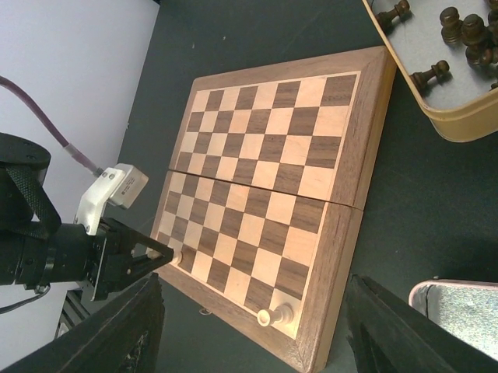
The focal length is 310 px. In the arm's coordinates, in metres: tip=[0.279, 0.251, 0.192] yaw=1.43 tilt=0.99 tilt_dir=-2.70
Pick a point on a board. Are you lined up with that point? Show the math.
Board: at (261, 203)
Going straight down, the gripper lands at: (413, 289)
Offset right in the picture ~ -0.124 m
Offset up in the picture ~ 0.083 m
Picture right, in the arm's axes = (cos(yaw), sin(yaw)) = (cos(1.43), sin(1.43)) = (0.140, 0.990)
Picture up, in the arm's axes = (-sin(yaw), cos(yaw)) = (-0.990, 0.140)
Move = offset right * picture right + offset up * picture up = -0.124 * (0.140, 0.990) + 0.083 * (-0.990, 0.140) = (-0.100, -0.111) m
Target = tip + move = (0.279, 0.251) + (-0.100, -0.111) = (0.179, 0.140) m
Distance to move = sqrt((-0.100)**2 + (-0.111)**2) = 0.149 m
Lined up (within 0.02 m)? 0.149 >= 0.02, so no
